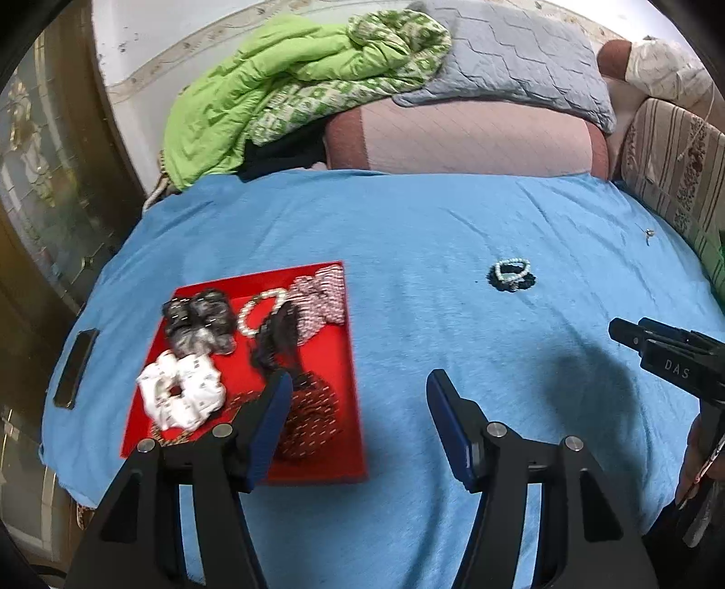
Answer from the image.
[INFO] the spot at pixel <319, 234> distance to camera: 42cm.
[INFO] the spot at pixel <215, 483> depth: 5cm.
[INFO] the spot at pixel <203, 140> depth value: 55cm.
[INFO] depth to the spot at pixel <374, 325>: 29cm.
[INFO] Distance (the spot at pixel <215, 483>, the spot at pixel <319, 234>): 40cm.
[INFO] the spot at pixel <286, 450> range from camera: 18cm.
